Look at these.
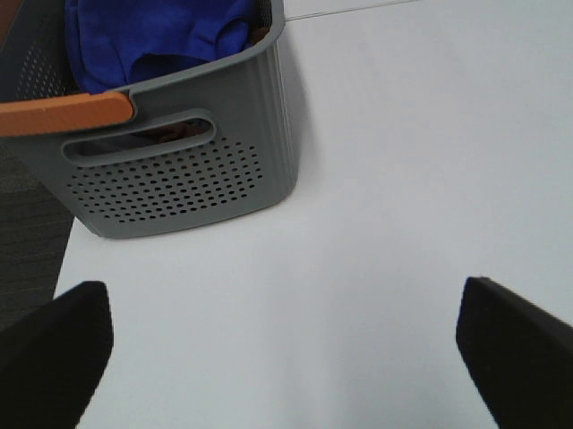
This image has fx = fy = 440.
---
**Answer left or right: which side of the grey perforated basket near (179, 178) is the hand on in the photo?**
right

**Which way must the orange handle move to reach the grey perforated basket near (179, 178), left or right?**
right

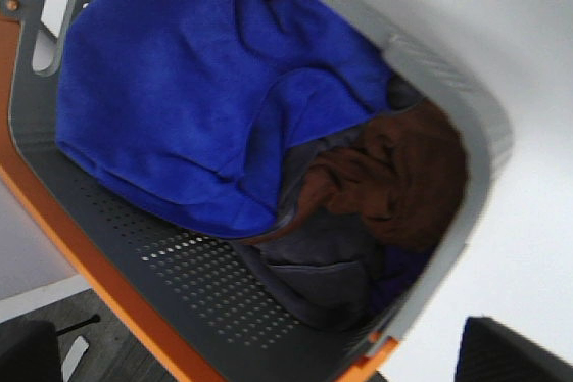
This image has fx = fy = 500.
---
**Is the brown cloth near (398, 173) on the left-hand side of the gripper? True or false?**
false

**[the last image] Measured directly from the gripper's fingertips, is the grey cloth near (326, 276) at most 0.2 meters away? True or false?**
false

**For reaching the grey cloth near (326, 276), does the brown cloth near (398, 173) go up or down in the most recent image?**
down

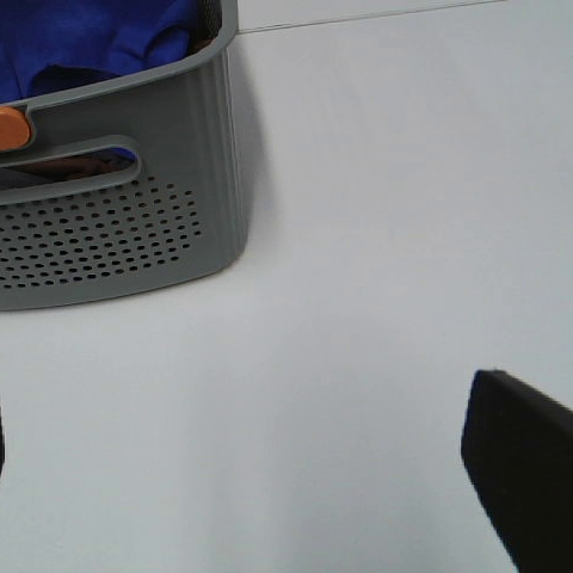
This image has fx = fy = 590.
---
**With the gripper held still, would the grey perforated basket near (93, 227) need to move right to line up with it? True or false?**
true

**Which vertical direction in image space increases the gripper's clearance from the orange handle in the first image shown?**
down

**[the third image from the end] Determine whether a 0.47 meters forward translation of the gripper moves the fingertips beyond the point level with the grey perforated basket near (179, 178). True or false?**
true

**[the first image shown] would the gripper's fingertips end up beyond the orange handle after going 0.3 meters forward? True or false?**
true

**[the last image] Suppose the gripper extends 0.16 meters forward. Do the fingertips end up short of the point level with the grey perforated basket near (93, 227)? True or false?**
true

